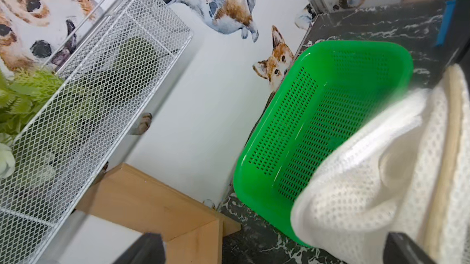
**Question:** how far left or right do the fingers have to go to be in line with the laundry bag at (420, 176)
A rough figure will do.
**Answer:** right 8 centimetres

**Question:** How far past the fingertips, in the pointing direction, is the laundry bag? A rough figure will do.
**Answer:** around 5 centimetres

